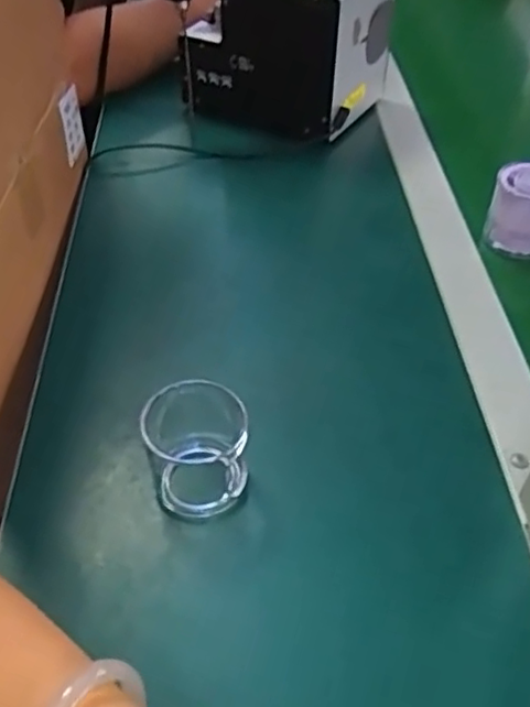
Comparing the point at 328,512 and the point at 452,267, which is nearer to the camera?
the point at 328,512

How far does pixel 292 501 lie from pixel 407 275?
0.218m

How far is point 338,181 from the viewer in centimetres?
66.0

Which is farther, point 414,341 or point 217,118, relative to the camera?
point 217,118

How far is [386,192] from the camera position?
63.7 cm

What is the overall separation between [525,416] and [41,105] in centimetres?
41.0

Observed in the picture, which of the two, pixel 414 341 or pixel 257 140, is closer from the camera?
pixel 414 341

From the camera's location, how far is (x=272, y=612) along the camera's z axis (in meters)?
0.366

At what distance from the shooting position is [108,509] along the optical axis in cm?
40.8

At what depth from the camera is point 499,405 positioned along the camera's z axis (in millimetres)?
458

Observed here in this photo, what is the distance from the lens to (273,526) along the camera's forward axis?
1.353 feet

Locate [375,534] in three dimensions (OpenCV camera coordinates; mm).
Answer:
(63, 105, 408)

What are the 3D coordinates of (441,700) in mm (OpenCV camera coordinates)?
(83, 165, 338)

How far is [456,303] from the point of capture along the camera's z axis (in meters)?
0.564

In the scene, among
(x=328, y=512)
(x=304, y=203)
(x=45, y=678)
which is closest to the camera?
(x=45, y=678)

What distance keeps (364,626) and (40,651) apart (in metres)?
0.162

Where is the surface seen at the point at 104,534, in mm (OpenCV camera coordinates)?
(-93, 105, 394)

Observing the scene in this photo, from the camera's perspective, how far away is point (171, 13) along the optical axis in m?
0.777

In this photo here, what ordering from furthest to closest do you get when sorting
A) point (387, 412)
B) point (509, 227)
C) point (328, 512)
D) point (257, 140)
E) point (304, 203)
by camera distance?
point (257, 140), point (304, 203), point (509, 227), point (387, 412), point (328, 512)

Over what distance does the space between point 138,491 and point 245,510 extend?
66 millimetres

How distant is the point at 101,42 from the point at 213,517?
62.3cm

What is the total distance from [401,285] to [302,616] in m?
0.278

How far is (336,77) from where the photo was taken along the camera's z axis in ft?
2.136
